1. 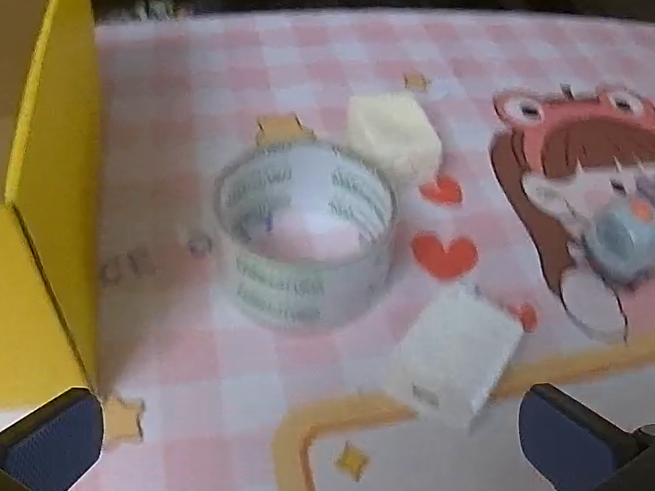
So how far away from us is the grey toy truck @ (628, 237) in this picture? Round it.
I'd say 29 cm.
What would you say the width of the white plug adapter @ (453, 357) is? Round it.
Best guess: 4 cm.
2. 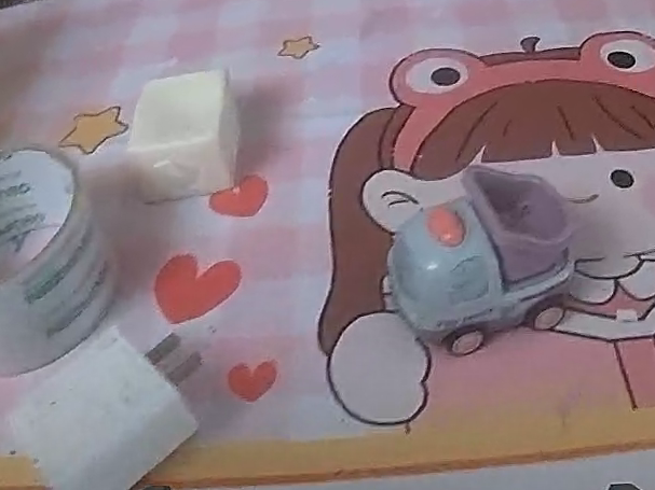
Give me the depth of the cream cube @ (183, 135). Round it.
31 cm, roughly.
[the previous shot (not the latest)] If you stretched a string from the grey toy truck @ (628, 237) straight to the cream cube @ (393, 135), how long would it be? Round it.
Straight line: 13 cm.
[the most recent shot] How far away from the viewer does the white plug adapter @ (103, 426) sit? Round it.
23 cm or so.
